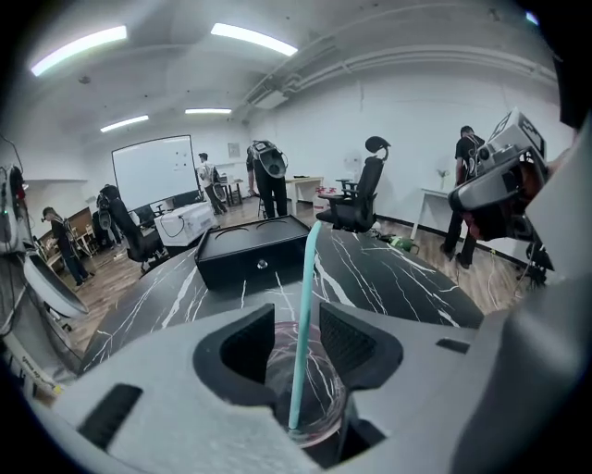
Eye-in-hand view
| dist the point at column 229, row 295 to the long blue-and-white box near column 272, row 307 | not in frame |
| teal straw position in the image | column 303, row 306 |
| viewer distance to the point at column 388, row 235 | 1.46 metres |
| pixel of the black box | column 255, row 255 |
